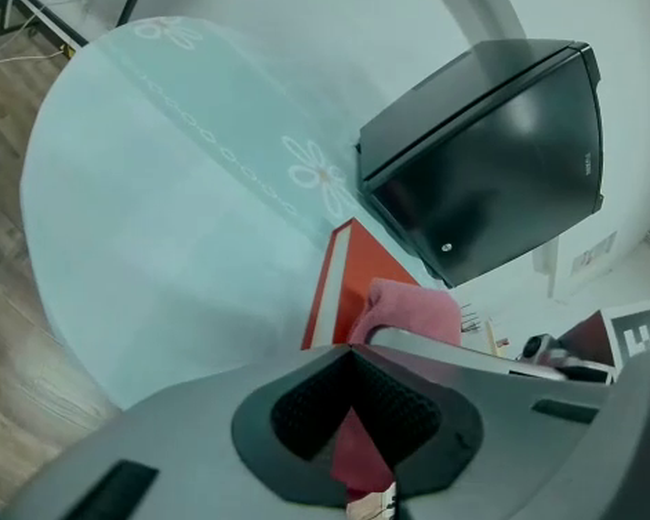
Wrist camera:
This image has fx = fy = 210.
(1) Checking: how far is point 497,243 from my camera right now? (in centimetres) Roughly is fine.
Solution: about 36 centimetres
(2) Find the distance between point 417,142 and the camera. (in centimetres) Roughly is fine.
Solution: about 27 centimetres
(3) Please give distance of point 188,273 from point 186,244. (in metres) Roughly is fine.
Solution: about 0.02 metres
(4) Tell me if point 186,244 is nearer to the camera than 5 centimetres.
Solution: no
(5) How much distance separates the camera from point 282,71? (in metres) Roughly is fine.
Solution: about 0.39 metres
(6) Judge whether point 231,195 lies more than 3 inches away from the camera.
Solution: yes
